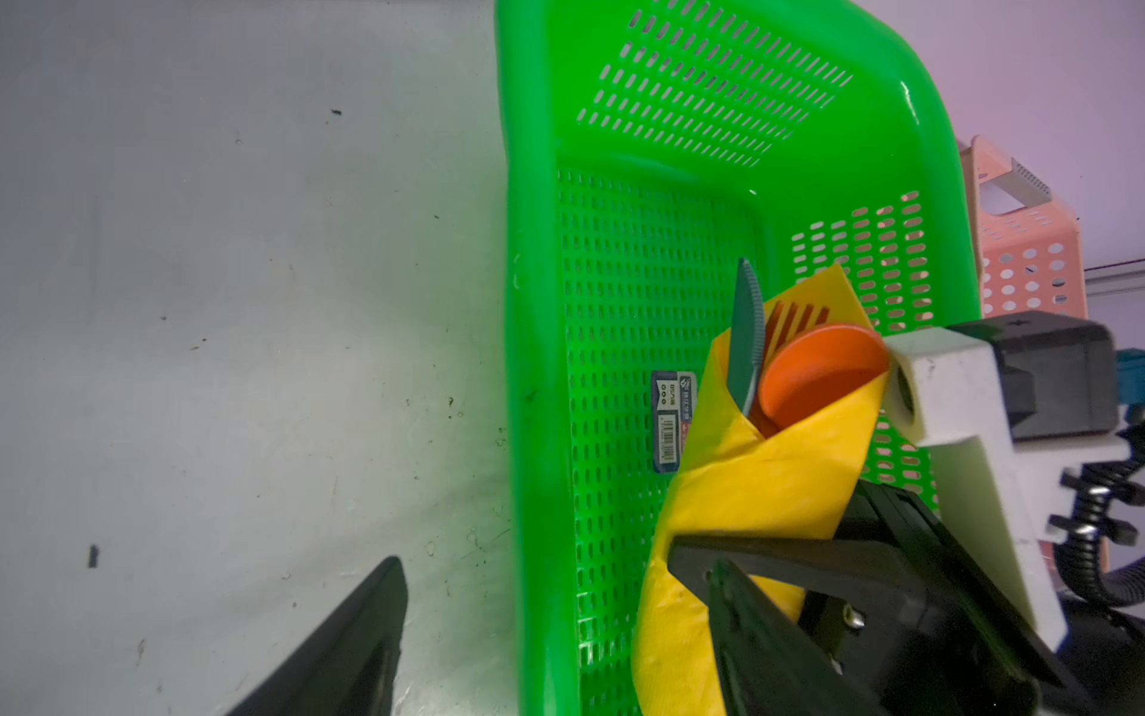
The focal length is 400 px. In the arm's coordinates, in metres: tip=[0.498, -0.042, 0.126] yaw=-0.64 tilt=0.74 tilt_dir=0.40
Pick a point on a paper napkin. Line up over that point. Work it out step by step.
Paper napkin: at (763, 484)
Where the gripper would land: (524, 556)
Offset right in the image ≈ 0.095 m
Offset up in the image ≈ 0.013 m
Image right, in the arm's axes = (cos(yaw), sin(yaw)) = (cos(-0.64), sin(-0.64)) = (0.802, -0.597)
Image up, in the arm's axes = (-sin(yaw), cos(yaw)) = (0.597, 0.802)
Move = offset right * image right + offset up * image up = 0.095 * (0.802, -0.597) + 0.013 * (0.597, 0.802) = (0.084, -0.046) m
Goal = tip + move = (0.498, -0.042) + (0.084, -0.046) = (0.582, -0.088) m
Length of the move = sqrt(0.084^2 + (-0.046)^2) = 0.096 m
Lined up already (within 0.02 m)? 0.096 >= 0.02, so no
